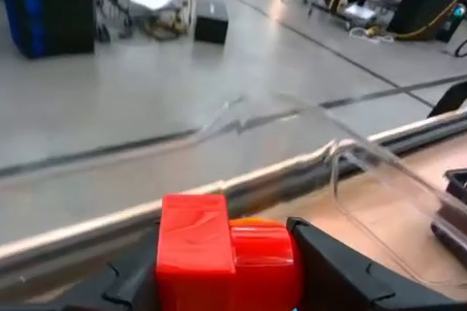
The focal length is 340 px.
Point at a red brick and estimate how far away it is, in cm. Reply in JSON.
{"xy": [211, 256], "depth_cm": 8.1}
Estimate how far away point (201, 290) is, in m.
0.078
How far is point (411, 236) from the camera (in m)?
0.264
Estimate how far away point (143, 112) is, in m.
1.959
